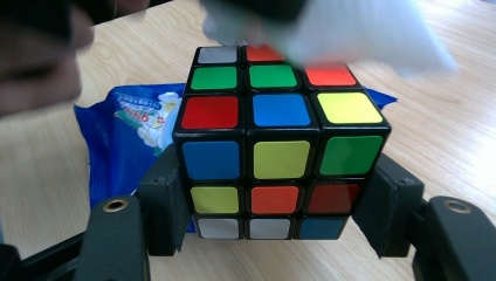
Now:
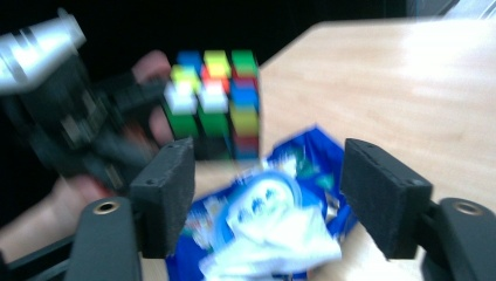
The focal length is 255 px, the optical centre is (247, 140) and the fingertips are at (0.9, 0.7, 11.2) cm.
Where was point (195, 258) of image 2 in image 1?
[139, 152]
